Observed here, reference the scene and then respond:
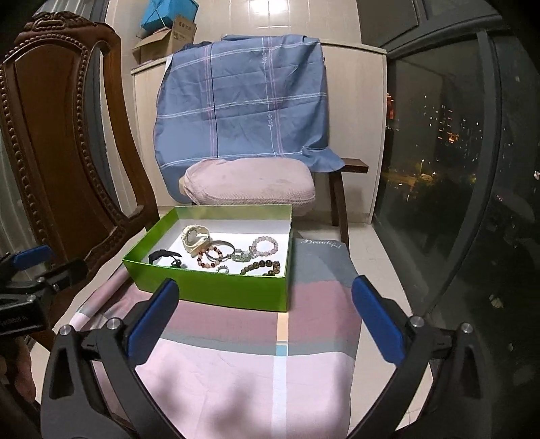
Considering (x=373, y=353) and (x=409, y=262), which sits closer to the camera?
(x=373, y=353)

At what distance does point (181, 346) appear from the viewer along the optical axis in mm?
225

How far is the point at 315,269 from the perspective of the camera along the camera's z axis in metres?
0.340

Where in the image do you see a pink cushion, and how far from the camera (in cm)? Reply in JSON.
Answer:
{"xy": [250, 182], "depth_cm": 53.3}

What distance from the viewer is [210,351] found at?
223 mm

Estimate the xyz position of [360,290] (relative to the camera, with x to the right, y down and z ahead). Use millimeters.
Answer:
(51, 38, 100)

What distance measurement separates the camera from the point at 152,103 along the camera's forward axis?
1.030m

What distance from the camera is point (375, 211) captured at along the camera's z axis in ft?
3.994

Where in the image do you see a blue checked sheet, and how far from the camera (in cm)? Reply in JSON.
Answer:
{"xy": [243, 101], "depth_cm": 95.0}

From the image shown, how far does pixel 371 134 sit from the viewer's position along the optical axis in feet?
3.221

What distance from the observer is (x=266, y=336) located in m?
0.244

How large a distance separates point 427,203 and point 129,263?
39.72 inches

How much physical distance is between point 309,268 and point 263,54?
1.059 meters

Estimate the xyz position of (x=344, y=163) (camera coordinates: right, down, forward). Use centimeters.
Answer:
(34.7, -25.4, 86.9)

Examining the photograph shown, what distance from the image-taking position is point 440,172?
0.584m

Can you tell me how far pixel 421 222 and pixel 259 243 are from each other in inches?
30.08

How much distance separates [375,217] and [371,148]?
44.9cm

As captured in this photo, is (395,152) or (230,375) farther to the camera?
(395,152)

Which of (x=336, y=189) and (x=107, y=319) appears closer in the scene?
(x=107, y=319)
